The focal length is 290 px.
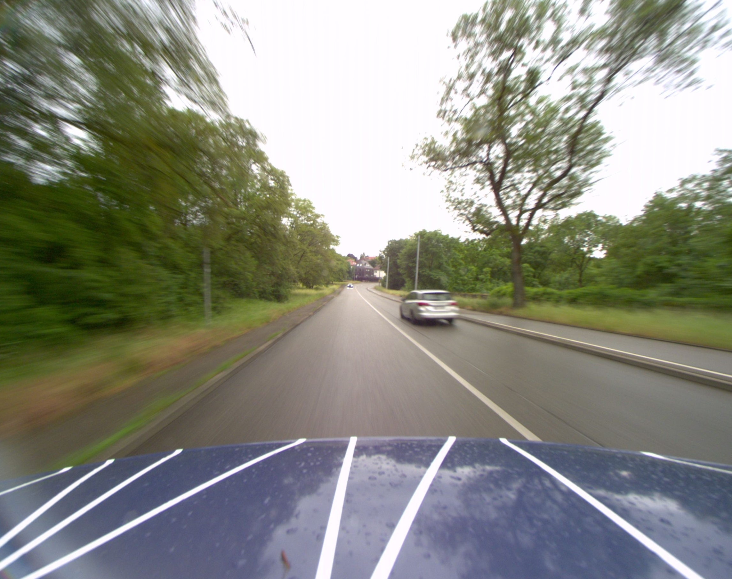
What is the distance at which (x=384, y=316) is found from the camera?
17.0 m

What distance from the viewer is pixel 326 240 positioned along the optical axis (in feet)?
113

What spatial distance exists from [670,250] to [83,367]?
38.3 metres

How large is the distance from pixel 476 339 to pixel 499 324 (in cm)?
387

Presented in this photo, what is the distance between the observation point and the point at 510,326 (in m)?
12.0

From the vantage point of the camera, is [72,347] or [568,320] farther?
[568,320]

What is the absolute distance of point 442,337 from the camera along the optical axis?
32.7 feet

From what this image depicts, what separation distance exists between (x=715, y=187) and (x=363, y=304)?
38.3 meters

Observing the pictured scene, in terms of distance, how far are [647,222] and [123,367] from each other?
41876mm

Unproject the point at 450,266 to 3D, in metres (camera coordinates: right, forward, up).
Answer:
(13.77, 48.74, 3.72)

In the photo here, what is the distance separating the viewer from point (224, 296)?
12.6 m

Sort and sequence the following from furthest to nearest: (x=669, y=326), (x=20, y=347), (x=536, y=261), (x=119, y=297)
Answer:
(x=536, y=261)
(x=669, y=326)
(x=119, y=297)
(x=20, y=347)

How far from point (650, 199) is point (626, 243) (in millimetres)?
12373

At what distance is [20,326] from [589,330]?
15074mm

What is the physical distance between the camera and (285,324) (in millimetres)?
12032

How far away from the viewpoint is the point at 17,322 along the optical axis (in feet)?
15.5

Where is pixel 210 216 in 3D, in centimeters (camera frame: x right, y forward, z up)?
(-362, 662, 169)

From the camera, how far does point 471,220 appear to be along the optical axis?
20.1m

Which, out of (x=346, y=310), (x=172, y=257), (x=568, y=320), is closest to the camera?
(x=172, y=257)

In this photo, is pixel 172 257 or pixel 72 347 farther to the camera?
pixel 172 257

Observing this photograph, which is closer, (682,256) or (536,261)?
(682,256)

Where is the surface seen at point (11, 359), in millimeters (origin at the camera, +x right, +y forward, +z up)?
(-5784, 4500, -1150)

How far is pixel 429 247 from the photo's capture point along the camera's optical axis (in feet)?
142
